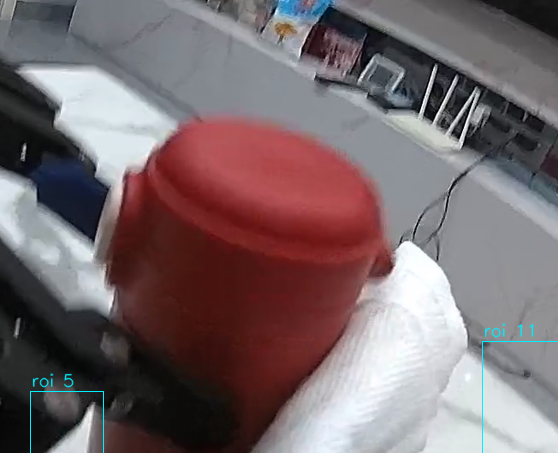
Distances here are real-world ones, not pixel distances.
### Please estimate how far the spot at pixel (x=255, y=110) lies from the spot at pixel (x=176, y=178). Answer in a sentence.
The Euclidean distance from the spot at pixel (x=255, y=110) to the spot at pixel (x=176, y=178) measures 6 feet.

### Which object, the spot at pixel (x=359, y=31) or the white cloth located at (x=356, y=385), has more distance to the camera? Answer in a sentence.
Of the spot at pixel (x=359, y=31) and the white cloth located at (x=356, y=385), the one sitting further away is the spot at pixel (x=359, y=31).

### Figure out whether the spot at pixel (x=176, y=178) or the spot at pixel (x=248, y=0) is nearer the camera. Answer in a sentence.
Comparing the spot at pixel (x=248, y=0) with the spot at pixel (x=176, y=178), the nearer to the camera is the spot at pixel (x=176, y=178).

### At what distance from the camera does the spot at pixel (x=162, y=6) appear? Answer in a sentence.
In this image, the depth of the spot at pixel (x=162, y=6) is roughly 7 feet.

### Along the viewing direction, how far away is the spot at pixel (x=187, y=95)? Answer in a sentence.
By my estimate, the spot at pixel (x=187, y=95) is 7 feet from the camera.

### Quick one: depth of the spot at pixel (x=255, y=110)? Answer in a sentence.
The z-distance from the camera to the spot at pixel (x=255, y=110) is 6 feet.

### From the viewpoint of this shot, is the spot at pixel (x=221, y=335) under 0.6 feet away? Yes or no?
yes

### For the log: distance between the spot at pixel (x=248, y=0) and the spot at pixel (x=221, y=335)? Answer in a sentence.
distance from the spot at pixel (x=248, y=0) to the spot at pixel (x=221, y=335) is roughly 7 feet

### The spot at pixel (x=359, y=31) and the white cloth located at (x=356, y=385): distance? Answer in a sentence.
The Euclidean distance from the spot at pixel (x=359, y=31) to the white cloth located at (x=356, y=385) measures 6 feet.

